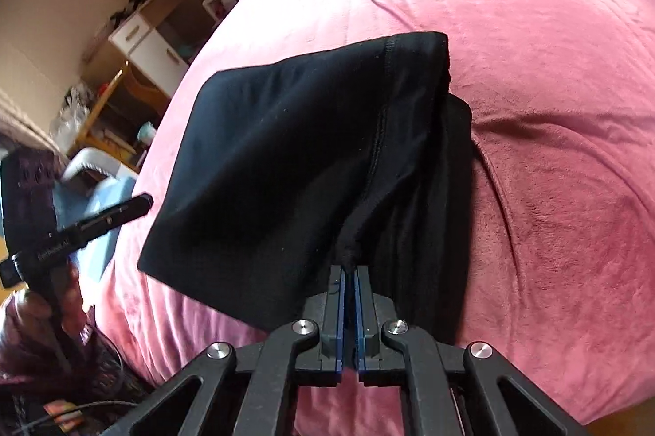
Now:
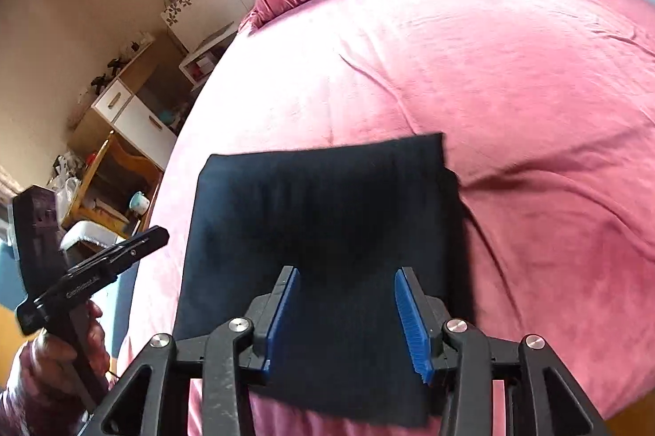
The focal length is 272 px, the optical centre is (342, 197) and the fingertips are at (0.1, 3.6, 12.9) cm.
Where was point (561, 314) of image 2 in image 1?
[567, 286]
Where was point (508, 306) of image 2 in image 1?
[510, 264]
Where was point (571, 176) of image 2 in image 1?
[593, 141]
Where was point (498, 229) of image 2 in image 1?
[509, 177]
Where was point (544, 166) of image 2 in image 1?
[566, 123]
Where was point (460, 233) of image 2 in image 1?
[466, 174]
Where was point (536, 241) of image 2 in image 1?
[550, 199]
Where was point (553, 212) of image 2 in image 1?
[571, 172]
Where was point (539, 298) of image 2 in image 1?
[545, 262]
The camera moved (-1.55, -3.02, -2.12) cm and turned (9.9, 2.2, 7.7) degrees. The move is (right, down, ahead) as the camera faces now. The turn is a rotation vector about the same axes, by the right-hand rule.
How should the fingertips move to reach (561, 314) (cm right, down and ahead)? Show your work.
In image 1: (567, 286)
Lens distortion: too large to triangulate
Depth by eye ~ 14.9 cm
Right of the camera ~ 17.7 cm
Down from the camera ~ 9.5 cm
Offset = (right, down, depth) - fingertips = (17.7, 9.5, 14.9) - (0.1, 3.6, 12.9) = (17.6, 5.9, 2.0) cm
Is that point where the fingertips would close? no
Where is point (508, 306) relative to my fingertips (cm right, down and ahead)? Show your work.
In image 1: (510, 264)
Lens distortion: too large to triangulate
Depth by eye ~ 17.6 cm
Right of the camera ~ 13.5 cm
Down from the camera ~ 8.9 cm
Offset = (right, down, depth) - fingertips = (13.5, 8.9, 17.6) - (0.1, 3.6, 12.9) = (13.4, 5.3, 4.7) cm
Is that point where the fingertips would close? no
